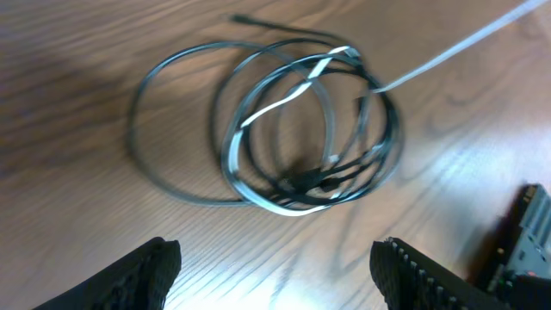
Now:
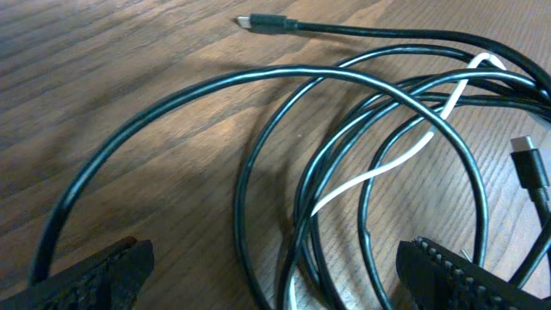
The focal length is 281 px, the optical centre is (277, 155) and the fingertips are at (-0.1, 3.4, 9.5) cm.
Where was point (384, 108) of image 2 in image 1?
[290, 71]
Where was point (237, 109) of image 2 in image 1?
[219, 63]
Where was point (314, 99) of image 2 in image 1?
[261, 63]
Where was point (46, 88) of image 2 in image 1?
[125, 40]
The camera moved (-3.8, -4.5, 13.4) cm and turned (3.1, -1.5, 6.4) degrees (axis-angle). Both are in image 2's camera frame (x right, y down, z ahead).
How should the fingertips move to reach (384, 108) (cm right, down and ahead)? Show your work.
Same point in image 1: (290, 71)
Lens distortion: small
With the camera's turn undone = (290, 71) rotated by (-3.1, 1.5, -6.4) degrees = (289, 86)
Disparity in x = 289 - 384 = -95 px
Pixels from centre = 289 - 277 = 12 px
Depth = (focal length * move right - pixels from centre * move ahead) / disparity = (281 * (-3.8) - 12 * 13.4) / (-95) = (-1067.8 - 160.8) / (-95) = -1228.6 / (-95) = 12.9 cm
Right of the camera = (x - centre x) * depth / focal length = (384 - 277) * 12.9 / 281 = 4.9 cm
Down from the camera = (y - centre y) * depth / focal length = (108 - 155) * 12.9 / 281 = -2.2 cm
From the fingertips = (right, down, depth) - fingertips = (4.9, -2.2, 12.9) - (-0.1, 3.4, 9.5) = (5.0, -5.6, 3.4) cm
Between the fingers? no
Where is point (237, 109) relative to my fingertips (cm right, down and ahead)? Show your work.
Same point in image 1: (219, 63)
Lens distortion: small
With the camera's turn undone = (219, 63) rotated by (-3.1, 1.5, -6.4) degrees = (219, 86)
Disparity in y = 86 - 109 = -23 px
Pixels from centre = 86 - 155 = -69 px
Depth = (focal length * move down - pixels from centre * move ahead) / disparity = (281 * (-4.5) - (-69) * 13.4) / (-23) = (-1264.5 - (-924.6)) / (-23) = -339.9 / (-23) = 14.8 cm
Right of the camera = (x - centre x) * depth / focal length = (237 - 277) * 14.8 / 281 = -2.1 cm
Down from the camera = (y - centre y) * depth / focal length = (109 - 155) * 14.8 / 281 = -2.4 cm
From the fingertips = (right, down, depth) - fingertips = (-2.1, -2.4, 14.8) - (-0.1, 3.4, 9.5) = (-2.0, -5.8, 5.3) cm
Between the fingers? no
